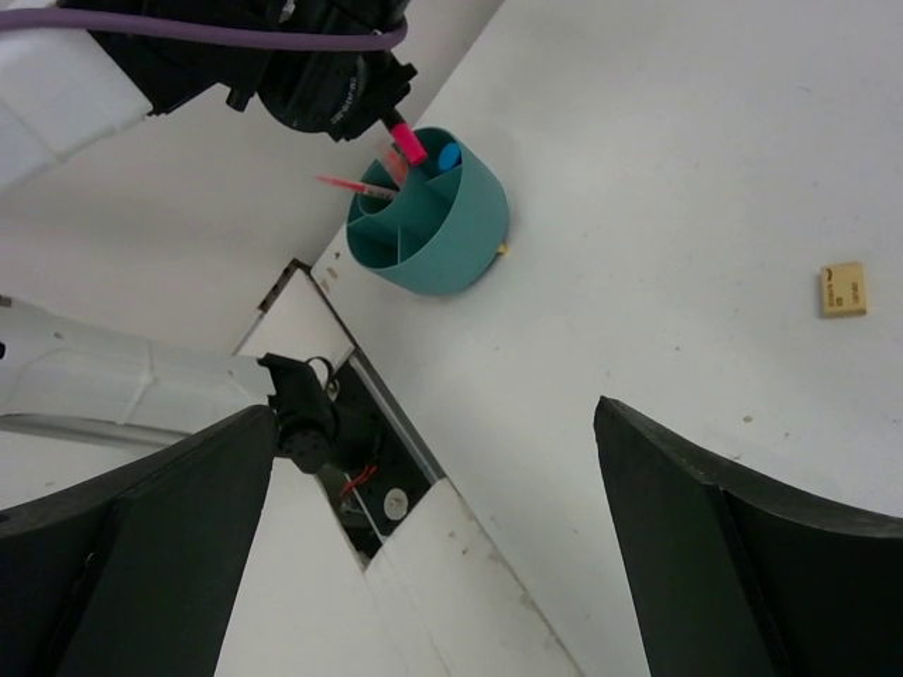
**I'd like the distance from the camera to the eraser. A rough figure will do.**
~348 millimetres

